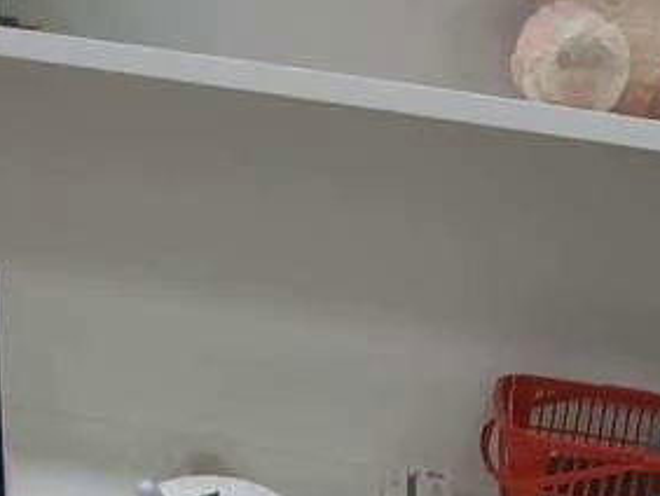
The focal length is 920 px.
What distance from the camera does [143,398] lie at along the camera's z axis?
34.95 inches

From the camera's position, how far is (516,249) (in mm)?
813

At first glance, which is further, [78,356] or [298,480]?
[78,356]

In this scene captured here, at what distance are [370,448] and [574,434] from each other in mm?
190

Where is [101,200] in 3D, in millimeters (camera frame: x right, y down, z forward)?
(-210, -43, 870)

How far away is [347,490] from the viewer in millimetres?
795

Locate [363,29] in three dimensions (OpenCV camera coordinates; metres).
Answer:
(0.031, -0.190, 0.812)

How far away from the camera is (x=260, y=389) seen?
0.867 meters

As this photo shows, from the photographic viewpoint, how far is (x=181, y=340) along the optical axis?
0.875 m

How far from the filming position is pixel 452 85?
2.637ft

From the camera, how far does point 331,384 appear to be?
855mm

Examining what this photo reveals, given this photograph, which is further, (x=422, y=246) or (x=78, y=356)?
(x=78, y=356)

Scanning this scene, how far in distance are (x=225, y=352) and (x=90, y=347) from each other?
0.133 metres

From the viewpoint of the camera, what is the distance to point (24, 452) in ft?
2.633

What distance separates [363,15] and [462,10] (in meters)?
0.085

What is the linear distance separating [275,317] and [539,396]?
0.831 feet

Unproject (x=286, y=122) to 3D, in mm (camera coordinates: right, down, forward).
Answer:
(-37, -110, 832)

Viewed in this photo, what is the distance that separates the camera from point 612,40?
22.54 inches

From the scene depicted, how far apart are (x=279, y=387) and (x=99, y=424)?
17.8 cm

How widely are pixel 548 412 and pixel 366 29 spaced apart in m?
0.378
